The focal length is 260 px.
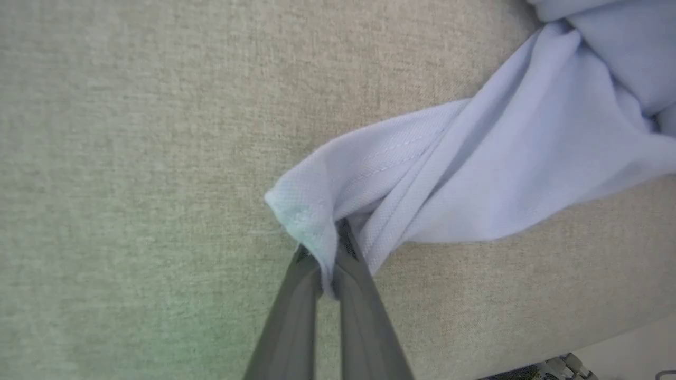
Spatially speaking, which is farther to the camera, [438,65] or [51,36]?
[438,65]

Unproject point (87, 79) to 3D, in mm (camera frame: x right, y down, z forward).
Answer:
(-82, -35, 83)

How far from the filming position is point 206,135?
0.093 metres

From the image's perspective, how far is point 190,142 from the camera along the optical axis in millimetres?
92

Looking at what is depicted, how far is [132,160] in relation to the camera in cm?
8.8

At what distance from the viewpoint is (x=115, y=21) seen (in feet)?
0.276

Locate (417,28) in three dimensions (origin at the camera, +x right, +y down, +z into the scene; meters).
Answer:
(0.035, -0.067, 0.111)

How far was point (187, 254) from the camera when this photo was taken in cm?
9.3

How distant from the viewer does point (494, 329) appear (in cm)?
13.5

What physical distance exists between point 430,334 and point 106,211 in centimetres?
14.4

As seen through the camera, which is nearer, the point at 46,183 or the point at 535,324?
the point at 46,183

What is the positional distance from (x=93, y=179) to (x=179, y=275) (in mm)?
44

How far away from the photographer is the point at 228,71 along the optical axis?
9.4 centimetres

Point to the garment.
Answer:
(475, 173)

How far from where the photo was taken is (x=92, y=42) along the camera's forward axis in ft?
0.271

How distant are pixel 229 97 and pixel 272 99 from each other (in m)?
0.015
